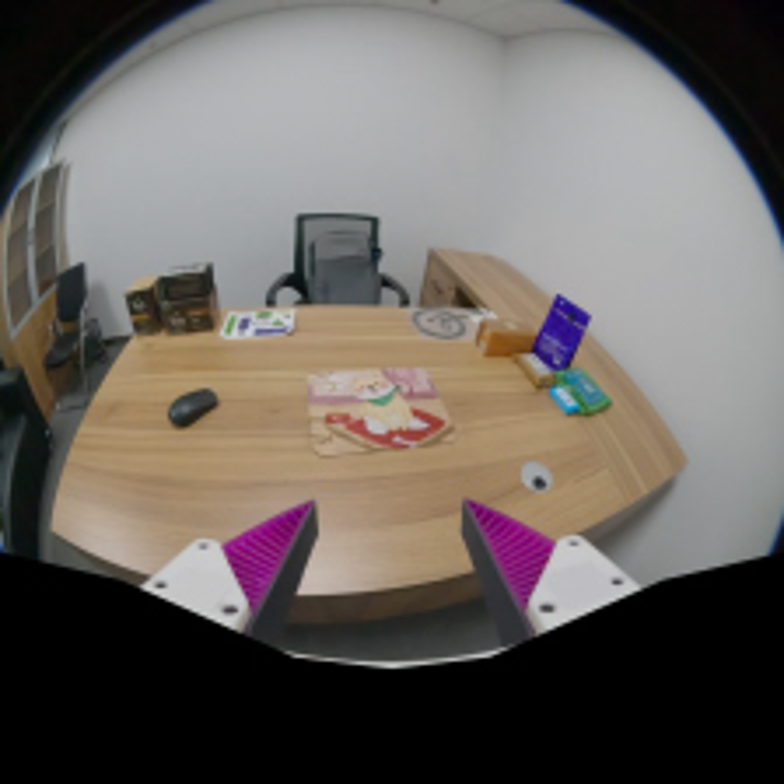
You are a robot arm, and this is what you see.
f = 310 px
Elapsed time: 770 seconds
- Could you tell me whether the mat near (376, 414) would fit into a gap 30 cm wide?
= Yes
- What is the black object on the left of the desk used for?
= Controlling a computer cursor
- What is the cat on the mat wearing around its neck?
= It's a dog, wearing a green scarf
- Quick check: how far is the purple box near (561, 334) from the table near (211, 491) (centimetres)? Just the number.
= 86.3
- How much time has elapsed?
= 770 seconds
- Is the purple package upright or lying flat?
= Upright
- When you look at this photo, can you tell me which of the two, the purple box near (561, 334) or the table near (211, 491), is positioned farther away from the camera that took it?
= purple box
